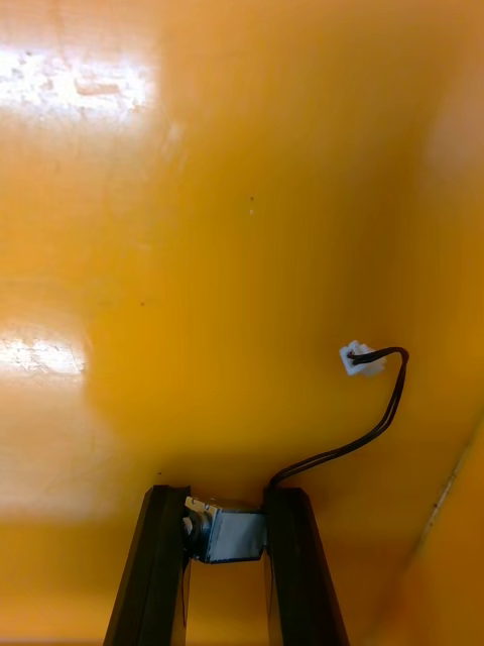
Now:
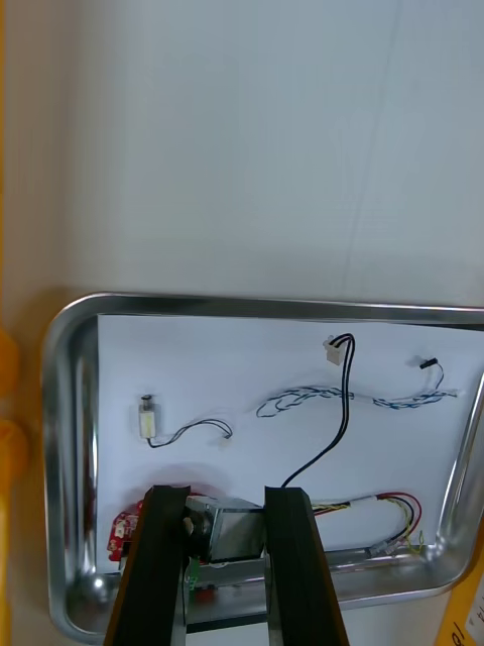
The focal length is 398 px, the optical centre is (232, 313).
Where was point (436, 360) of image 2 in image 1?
out of view
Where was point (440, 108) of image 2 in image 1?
out of view
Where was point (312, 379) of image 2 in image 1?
out of view
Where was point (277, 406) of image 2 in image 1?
out of view
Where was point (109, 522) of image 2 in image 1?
out of view
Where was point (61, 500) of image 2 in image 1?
out of view
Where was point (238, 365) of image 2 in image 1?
out of view
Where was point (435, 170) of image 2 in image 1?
out of view
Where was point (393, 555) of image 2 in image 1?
out of view
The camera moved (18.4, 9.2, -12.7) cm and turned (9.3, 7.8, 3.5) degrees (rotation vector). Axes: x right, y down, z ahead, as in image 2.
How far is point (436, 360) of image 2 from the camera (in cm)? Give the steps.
In image 1: out of view, so can't triangulate
Estimated depth: about 31.1 cm
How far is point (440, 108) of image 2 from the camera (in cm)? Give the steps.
In image 1: out of view, so can't triangulate
Estimated depth: about 26.3 cm
